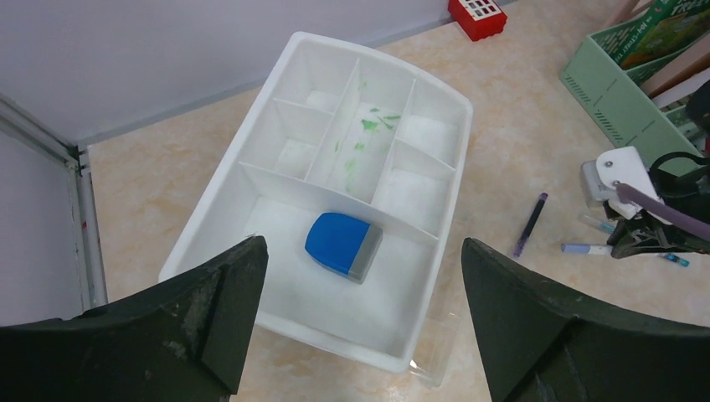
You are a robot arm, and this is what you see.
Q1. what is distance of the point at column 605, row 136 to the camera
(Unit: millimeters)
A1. 572 mm

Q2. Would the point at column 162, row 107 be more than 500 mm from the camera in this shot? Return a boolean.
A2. True

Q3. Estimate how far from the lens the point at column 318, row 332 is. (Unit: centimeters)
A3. 22.0 cm

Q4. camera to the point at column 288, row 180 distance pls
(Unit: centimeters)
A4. 26.7 cm

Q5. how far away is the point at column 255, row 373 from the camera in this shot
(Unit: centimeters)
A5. 44.2 cm

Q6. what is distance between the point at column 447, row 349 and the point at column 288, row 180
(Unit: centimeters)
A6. 31.5 cm

